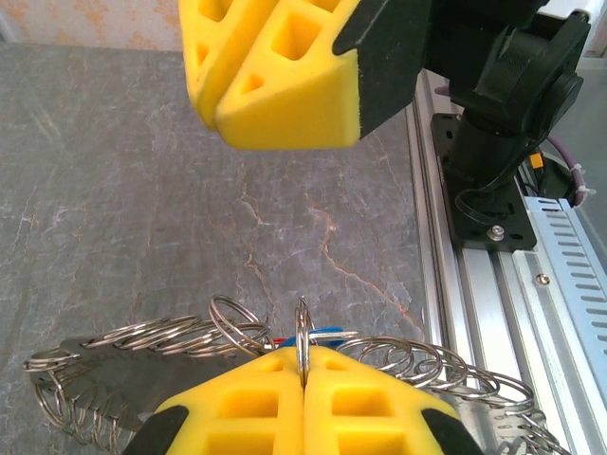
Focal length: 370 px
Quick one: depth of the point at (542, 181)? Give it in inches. About 14.8 inches.
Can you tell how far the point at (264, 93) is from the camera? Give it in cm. 8.9 centimeters.
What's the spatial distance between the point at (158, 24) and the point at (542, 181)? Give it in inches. Roughly 24.5 inches.
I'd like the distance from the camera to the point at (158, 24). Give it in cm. The point at (158, 24) sits about 62.7 centimeters away.
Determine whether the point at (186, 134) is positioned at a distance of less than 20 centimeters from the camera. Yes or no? no
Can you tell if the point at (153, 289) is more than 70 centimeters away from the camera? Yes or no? no
